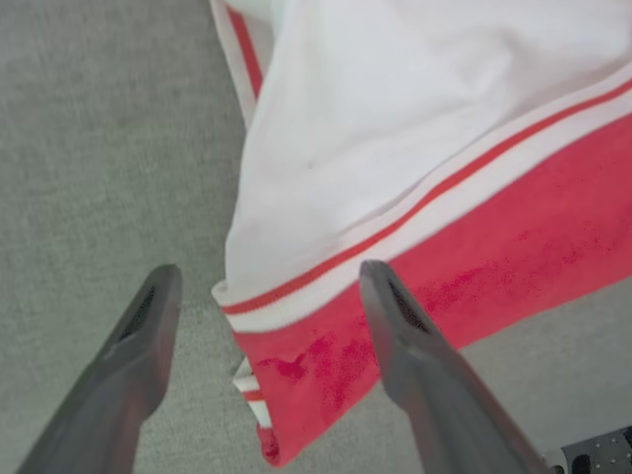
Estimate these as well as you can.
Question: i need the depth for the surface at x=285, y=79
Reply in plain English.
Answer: The surface at x=285, y=79 appears at a camera distance of 121 mm.

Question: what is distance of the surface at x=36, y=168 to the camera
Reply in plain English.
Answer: Measured from the camera, the surface at x=36, y=168 is 124 mm away.

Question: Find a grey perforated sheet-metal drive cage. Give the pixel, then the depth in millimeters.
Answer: I'd need a view that shows the grey perforated sheet-metal drive cage, and this one doesn't.

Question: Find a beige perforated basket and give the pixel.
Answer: I can't find the beige perforated basket in this picture.

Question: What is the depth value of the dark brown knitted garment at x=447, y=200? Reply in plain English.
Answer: I don't see the dark brown knitted garment anywhere in the frame.

